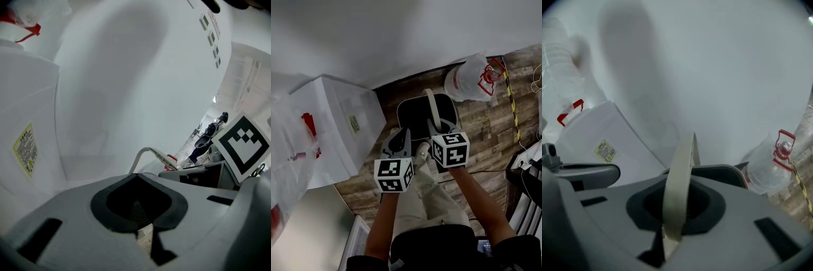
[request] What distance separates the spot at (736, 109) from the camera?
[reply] 10.6 inches
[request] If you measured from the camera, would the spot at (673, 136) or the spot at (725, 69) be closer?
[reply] the spot at (725, 69)
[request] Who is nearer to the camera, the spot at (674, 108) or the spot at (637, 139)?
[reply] the spot at (674, 108)
